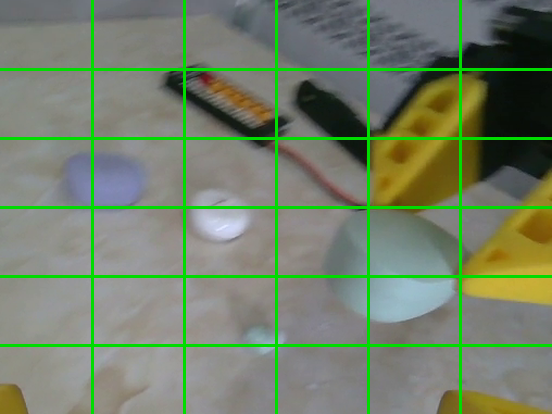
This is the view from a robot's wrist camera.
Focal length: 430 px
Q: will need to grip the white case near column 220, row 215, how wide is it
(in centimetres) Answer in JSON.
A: {"answer_cm": 4.9}
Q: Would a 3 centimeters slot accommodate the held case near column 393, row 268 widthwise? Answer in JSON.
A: {"answer": false}
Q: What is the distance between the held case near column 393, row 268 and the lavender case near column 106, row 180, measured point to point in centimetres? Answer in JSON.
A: {"answer_cm": 23.2}
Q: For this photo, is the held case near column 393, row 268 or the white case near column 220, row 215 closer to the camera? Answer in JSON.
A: {"answer": "held case"}
